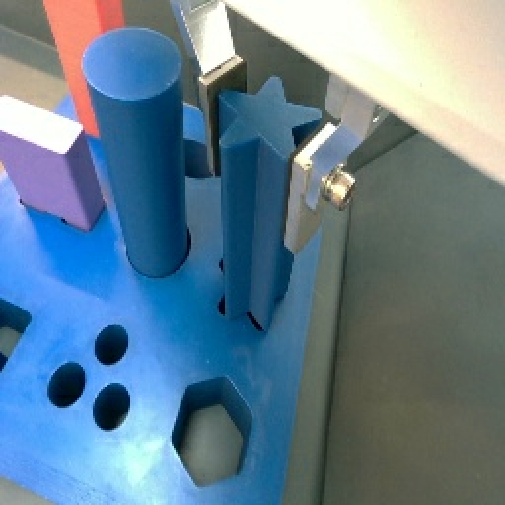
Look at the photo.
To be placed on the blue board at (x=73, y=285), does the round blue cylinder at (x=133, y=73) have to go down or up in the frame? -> Down
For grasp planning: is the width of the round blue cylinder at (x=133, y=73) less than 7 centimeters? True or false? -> True
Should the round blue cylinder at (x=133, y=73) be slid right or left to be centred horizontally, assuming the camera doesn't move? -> Right
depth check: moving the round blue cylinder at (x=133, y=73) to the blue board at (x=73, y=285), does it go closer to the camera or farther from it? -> Farther
